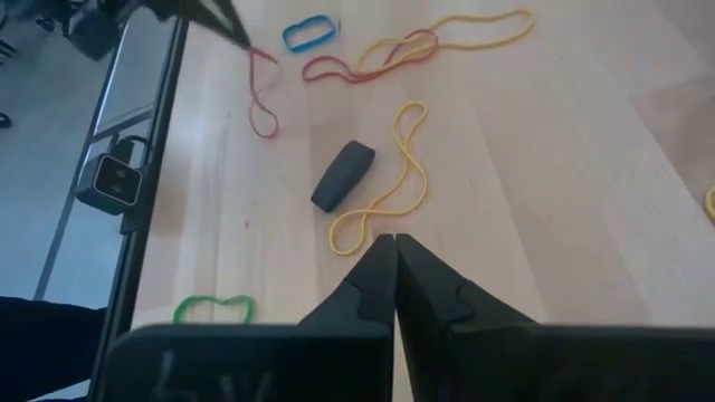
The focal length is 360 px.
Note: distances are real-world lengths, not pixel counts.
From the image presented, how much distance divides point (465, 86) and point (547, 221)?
0.129 meters

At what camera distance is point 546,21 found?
289 mm

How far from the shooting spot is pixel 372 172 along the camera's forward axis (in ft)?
0.946

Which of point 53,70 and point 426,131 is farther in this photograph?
point 53,70

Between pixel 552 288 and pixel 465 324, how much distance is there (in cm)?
17.5

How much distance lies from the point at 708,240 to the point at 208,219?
353 millimetres

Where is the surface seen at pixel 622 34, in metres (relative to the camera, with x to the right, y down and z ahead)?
(0.193, -0.119, 0.259)

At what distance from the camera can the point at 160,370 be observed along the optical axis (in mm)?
34

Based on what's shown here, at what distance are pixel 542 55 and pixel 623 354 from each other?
298 mm

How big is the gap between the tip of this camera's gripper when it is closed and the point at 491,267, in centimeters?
13.8

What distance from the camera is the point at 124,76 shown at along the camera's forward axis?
7.389ft

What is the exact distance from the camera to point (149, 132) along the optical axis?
1.415 feet

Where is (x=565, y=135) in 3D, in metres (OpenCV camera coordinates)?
(0.141, -0.043, 0.243)

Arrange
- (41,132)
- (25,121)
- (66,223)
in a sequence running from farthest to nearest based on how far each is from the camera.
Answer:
(25,121) → (41,132) → (66,223)

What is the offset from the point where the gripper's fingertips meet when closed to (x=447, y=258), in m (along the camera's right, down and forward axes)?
(0.049, 0.020, 0.127)

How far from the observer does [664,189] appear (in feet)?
0.678

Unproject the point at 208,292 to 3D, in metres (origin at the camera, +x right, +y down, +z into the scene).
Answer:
(-0.121, 0.076, 0.297)

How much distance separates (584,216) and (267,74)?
1.092ft

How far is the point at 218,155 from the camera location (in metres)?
0.369

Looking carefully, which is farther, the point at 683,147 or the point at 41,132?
the point at 41,132

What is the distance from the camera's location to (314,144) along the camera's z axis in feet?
1.068

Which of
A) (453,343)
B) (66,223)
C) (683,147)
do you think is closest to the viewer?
(453,343)

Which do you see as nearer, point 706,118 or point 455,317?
point 455,317

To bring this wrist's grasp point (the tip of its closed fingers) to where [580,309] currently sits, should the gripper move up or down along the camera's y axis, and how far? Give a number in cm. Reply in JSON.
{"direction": "down", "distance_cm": 4.2}

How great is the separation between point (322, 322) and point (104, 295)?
0.386 meters

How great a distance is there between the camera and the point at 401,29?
1.145 feet

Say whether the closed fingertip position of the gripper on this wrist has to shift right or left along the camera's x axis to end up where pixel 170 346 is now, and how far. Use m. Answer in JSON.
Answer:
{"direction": "left", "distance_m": 0.028}
